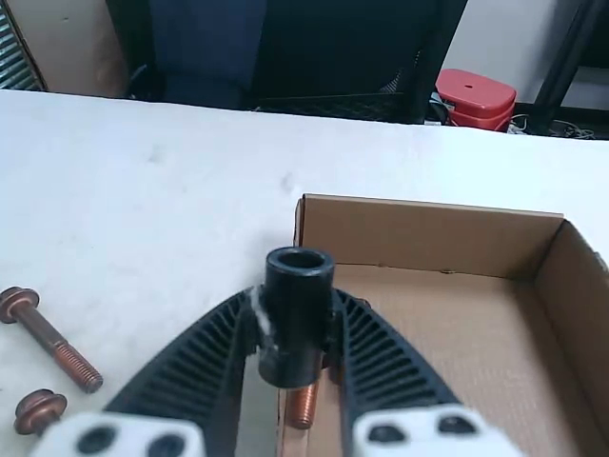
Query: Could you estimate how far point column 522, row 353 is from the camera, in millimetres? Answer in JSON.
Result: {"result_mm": 270}
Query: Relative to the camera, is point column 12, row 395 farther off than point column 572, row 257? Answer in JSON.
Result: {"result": false}
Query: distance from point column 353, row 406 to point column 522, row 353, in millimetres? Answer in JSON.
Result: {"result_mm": 227}
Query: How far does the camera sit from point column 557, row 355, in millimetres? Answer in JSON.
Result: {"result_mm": 271}
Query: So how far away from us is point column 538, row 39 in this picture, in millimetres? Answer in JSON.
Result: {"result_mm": 1847}
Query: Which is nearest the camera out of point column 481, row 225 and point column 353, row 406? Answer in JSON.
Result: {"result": "point column 353, row 406"}
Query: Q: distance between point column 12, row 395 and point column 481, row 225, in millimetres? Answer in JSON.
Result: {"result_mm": 287}
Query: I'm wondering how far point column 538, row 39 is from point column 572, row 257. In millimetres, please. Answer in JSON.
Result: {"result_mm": 1956}
